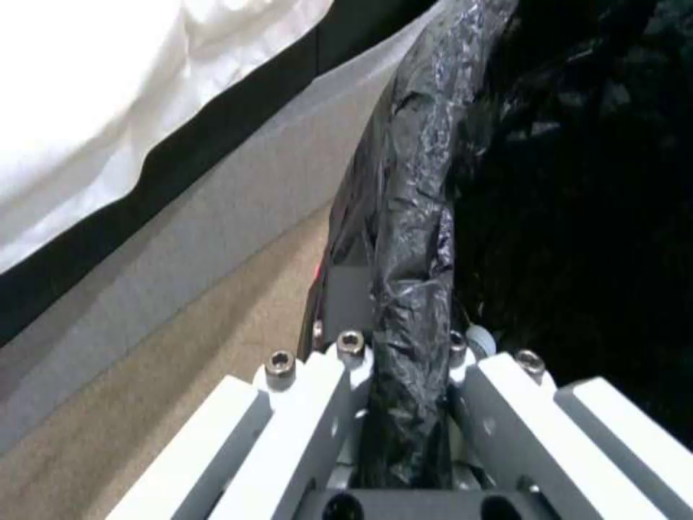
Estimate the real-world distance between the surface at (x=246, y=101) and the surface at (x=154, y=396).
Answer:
about 33 centimeters
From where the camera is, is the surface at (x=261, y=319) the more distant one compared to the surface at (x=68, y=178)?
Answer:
yes
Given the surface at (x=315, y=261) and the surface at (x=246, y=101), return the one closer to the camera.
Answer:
the surface at (x=246, y=101)
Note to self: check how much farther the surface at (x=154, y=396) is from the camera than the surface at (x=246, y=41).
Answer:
about 14 centimeters
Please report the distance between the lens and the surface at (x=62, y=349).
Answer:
about 42 centimeters
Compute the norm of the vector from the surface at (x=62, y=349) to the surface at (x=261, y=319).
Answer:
about 25 centimeters
